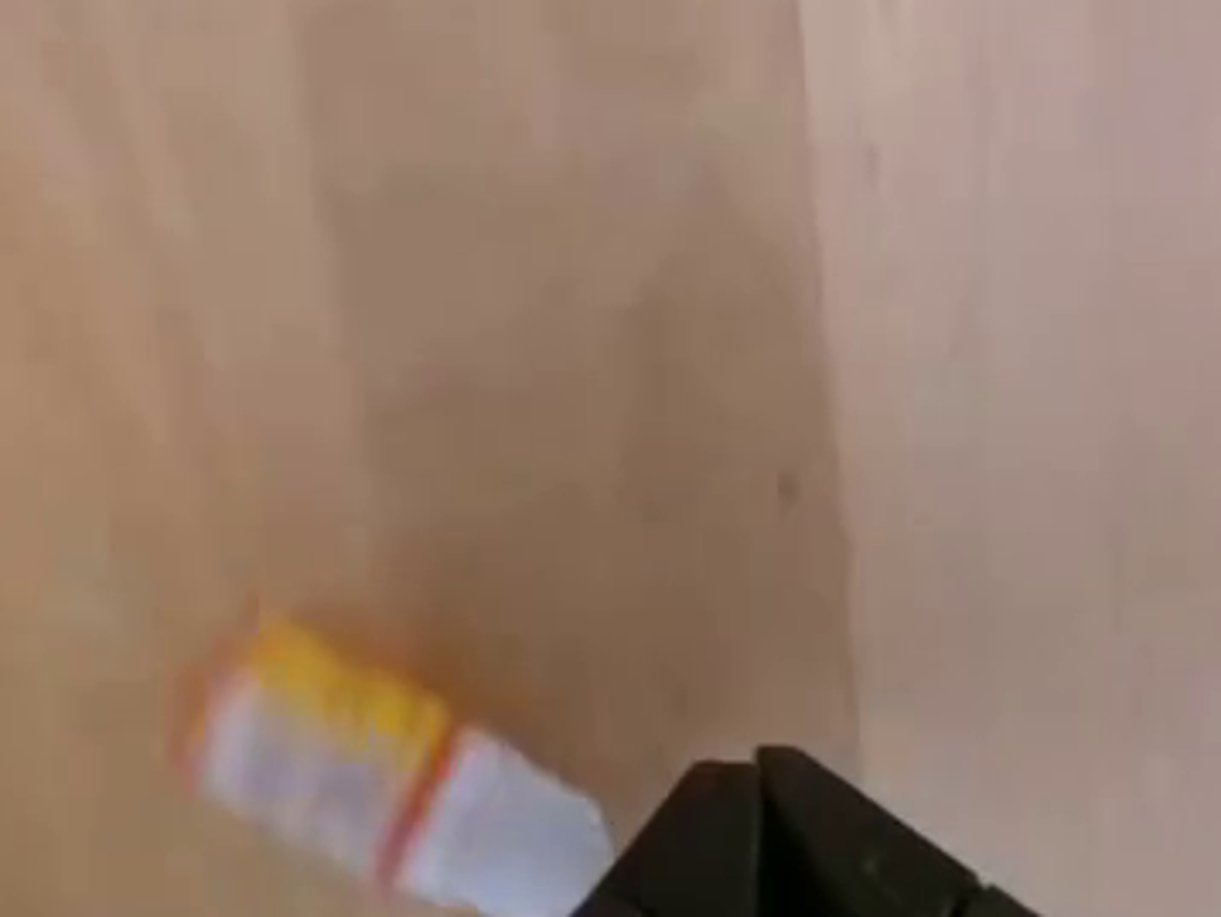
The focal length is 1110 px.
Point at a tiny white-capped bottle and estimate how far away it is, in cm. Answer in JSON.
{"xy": [325, 748], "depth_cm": 11.2}
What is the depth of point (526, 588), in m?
0.114
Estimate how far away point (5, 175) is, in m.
0.105
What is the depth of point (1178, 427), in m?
0.110
